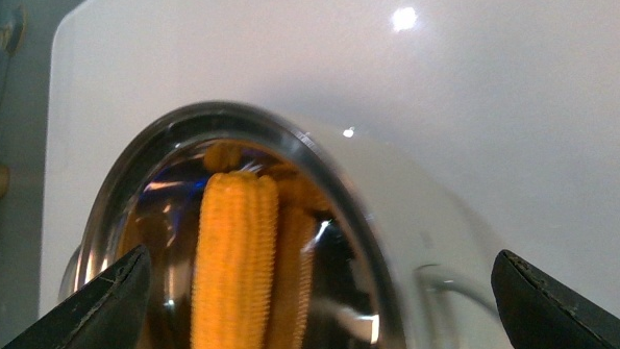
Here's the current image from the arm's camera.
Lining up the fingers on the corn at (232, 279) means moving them 43 mm to the left and 123 mm down.
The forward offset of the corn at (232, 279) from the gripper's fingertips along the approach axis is 117 mm.
